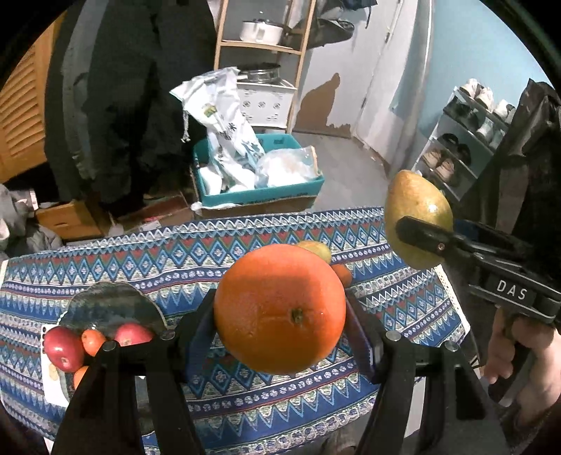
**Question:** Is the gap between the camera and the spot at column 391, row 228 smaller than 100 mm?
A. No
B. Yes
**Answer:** A.

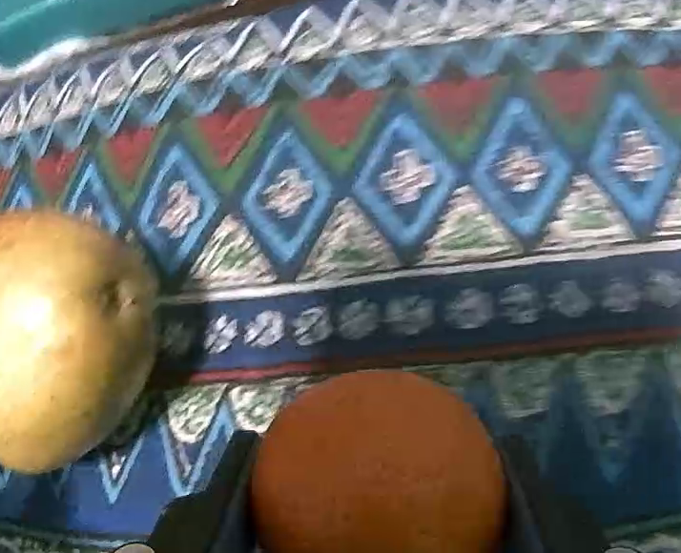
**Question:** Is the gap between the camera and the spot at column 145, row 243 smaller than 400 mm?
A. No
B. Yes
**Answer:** B.

